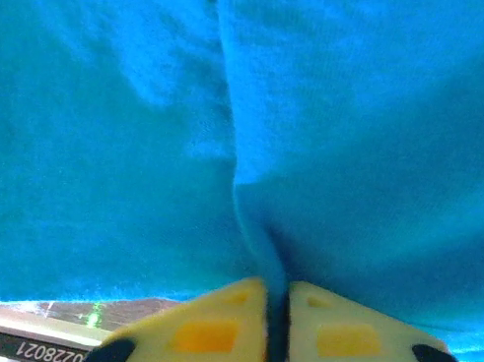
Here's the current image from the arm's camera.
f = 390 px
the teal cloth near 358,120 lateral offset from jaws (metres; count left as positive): -0.015
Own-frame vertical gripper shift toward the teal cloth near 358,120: up
